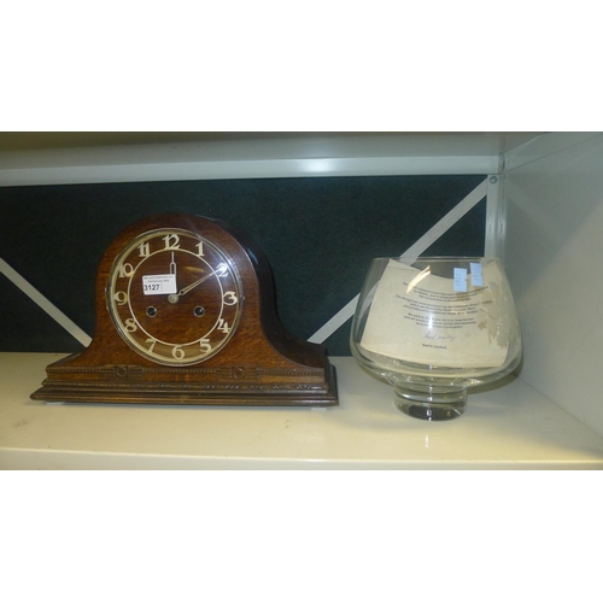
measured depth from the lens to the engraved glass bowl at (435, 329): 702 millimeters
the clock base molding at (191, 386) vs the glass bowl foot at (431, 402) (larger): the clock base molding
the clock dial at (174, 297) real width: 183 millimeters
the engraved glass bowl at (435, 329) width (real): 218 millimeters
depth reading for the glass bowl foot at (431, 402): 724 millimeters
